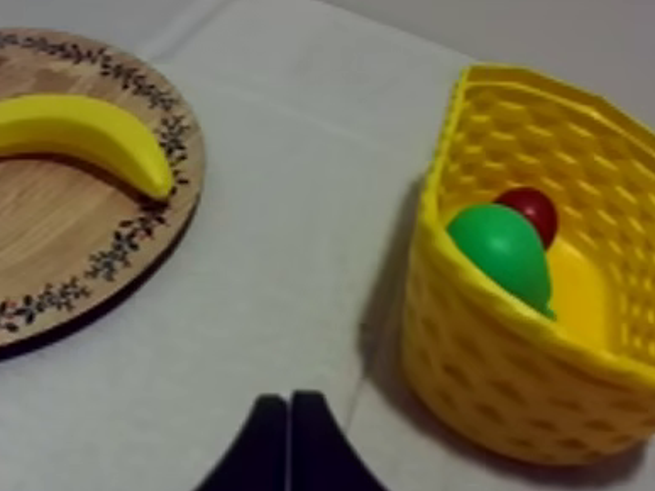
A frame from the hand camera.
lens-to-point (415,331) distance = 29.8 cm
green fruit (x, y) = (501,249)
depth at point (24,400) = 26.5 cm
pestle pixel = not visible
